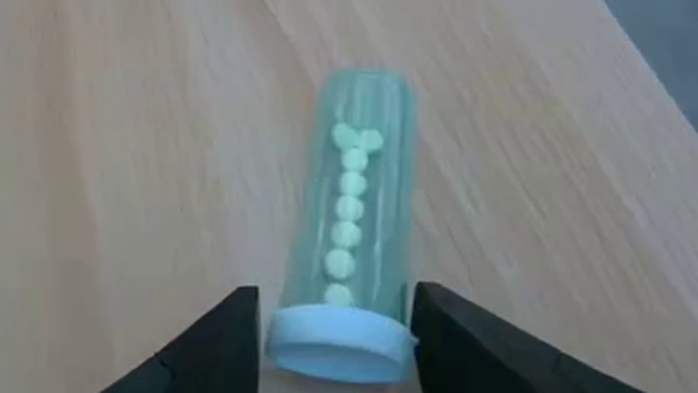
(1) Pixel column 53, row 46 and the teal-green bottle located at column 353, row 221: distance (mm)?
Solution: Approx. 290 millimetres.
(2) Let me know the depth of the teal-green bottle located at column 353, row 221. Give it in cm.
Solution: Approx. 11.5 centimetres.
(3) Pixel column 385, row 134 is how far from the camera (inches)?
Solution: Approx. 5.2 inches.
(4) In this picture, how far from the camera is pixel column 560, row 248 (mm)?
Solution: Approx. 135 millimetres.
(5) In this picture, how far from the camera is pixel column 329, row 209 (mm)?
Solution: Approx. 118 millimetres.
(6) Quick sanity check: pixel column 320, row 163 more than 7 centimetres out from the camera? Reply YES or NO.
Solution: YES.
